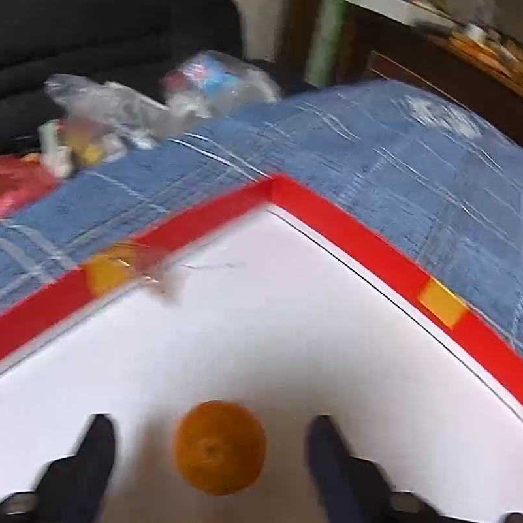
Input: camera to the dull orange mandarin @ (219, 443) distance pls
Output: 4.9 inches
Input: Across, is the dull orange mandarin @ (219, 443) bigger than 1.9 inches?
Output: no
